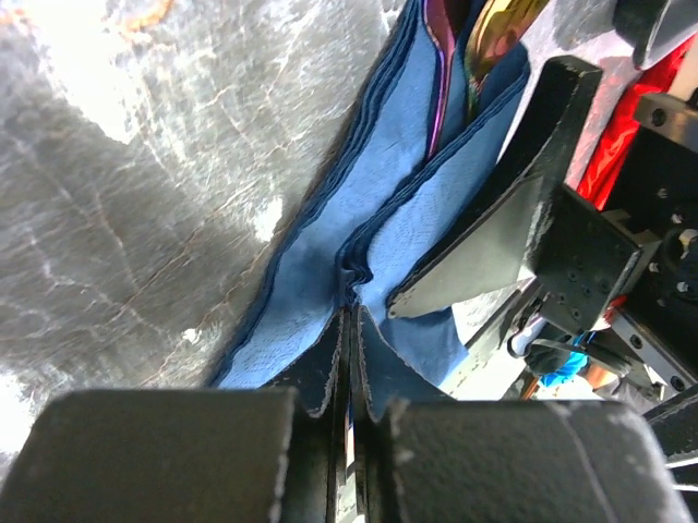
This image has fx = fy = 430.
1. How far in the gripper's pointing direction does the spoon at 503,22 lie beyond the fingertips? A rough figure will do.
around 6 cm
2. Based on this wrist cam shot, is the spoon at 503,22 left of where the TCP is now? Answer yes or no.
no
3. Gripper aimed at the blue sheet at 384,206, within 1.5 cm? Answer yes or no.
no
4. Would a 5 cm advance of the TCP along its approach vector fall short of the blue sheet at 384,206? Answer yes or no.
no
